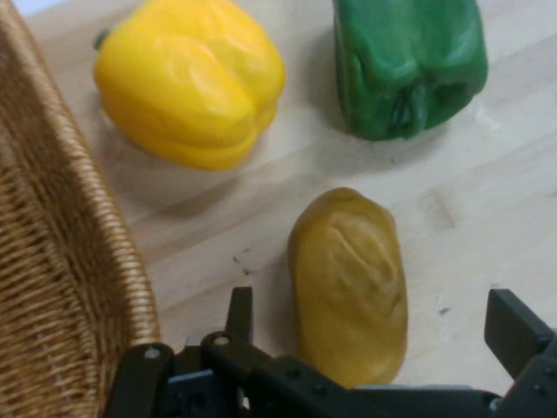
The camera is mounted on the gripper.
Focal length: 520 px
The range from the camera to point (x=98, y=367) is 24.5 centimeters.
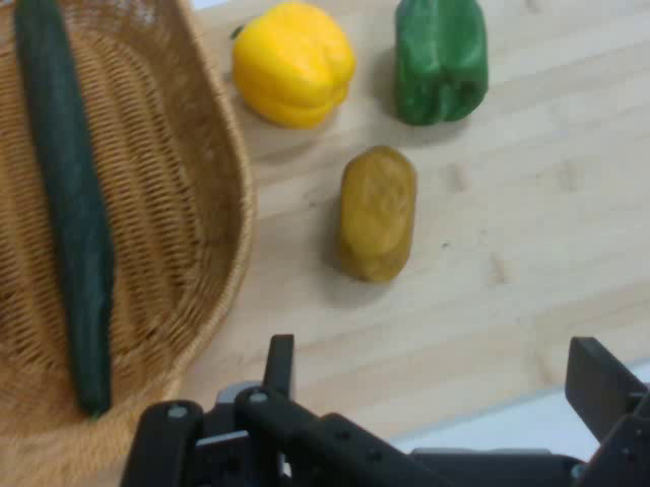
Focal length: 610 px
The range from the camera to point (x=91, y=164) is 41.3 centimeters.
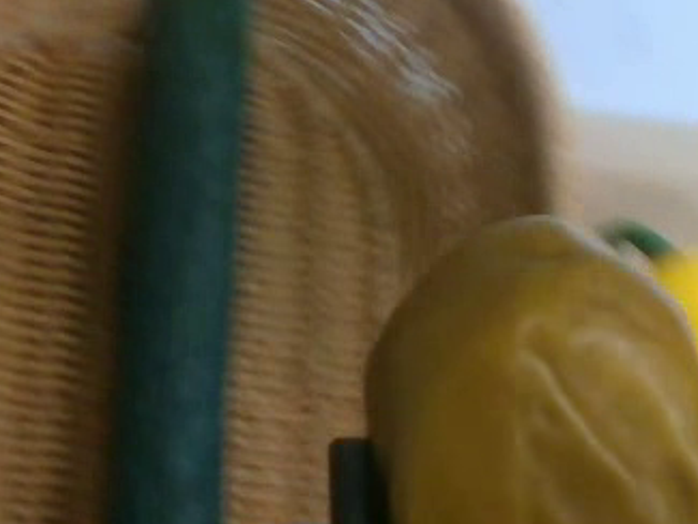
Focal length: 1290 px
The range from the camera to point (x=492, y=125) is 41.6 centimeters.
